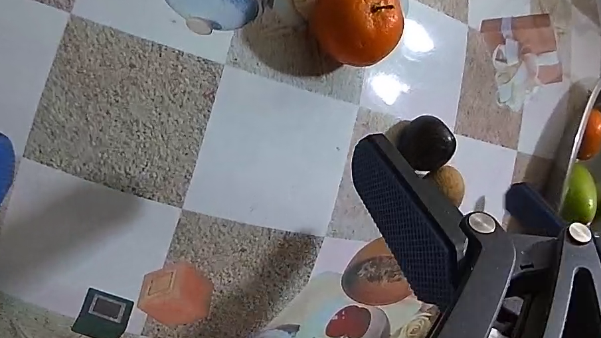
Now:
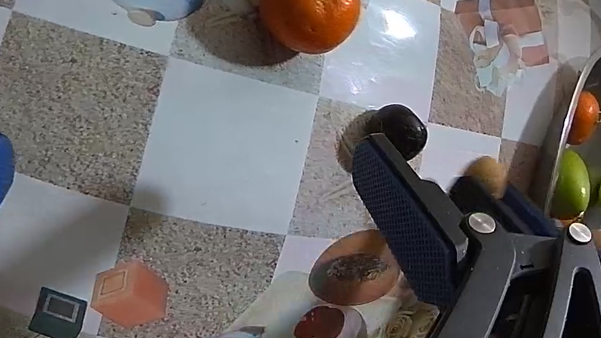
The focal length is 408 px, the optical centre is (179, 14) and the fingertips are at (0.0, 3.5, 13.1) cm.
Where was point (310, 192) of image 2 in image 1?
[347, 196]
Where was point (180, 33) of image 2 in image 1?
[236, 43]
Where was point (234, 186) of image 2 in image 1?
[280, 190]
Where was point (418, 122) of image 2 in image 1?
[448, 132]
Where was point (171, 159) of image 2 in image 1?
[222, 164]
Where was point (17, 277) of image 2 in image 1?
[64, 279]
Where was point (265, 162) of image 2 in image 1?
[308, 168]
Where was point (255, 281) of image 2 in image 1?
[293, 281]
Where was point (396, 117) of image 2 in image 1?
[427, 127]
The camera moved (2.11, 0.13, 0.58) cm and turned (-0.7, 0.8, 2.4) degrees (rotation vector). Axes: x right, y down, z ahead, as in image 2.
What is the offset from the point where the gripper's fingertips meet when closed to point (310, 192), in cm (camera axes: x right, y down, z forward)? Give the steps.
Match in image 1: (347, 196)
Lens distortion: too large to triangulate
Estimated depth ≈ 15.5 cm
Right of the camera ≈ 5.5 cm
Down from the camera ≈ 7.5 cm
Offset = (right, down, depth) − fingertips = (5.5, 7.5, 15.5) − (0.0, 3.5, 13.1) = (5.5, 4.0, 2.4) cm
Would closing now pinch that exact spot? no
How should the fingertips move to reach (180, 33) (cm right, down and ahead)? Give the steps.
Match in image 1: (236, 43)
Lens distortion: small
With the camera's turn undone = (236, 43) rotated by (0.7, -0.8, -2.4) degrees = (231, 36)
Shift in x = 231 − 180 = 51 px
Pixels from centre = 231 − 179 = 52 px
Depth = (focal length × move right − pixels from centre × move ahead) / shift = (408 × 2.11 − 52 × 0.58) / 51 = (860.88 − 30.16) / 51 = 830.72 / 51 = 16.3 cm
Right of the camera = (x − centre x) × depth / focal length = (180 − 179) × 16.3 / 408 = 0.0 cm
Down from the camera = (y − centre y) × depth / focal length = (33 − 14) × 16.3 / 408 = 0.8 cm
Offset = (right, down, depth) − fingertips = (0.0, 0.8, 16.3) − (0.0, 3.5, 13.1) = (0.0, -2.7, 3.2) cm
Would closing now pinch that exact spot? no
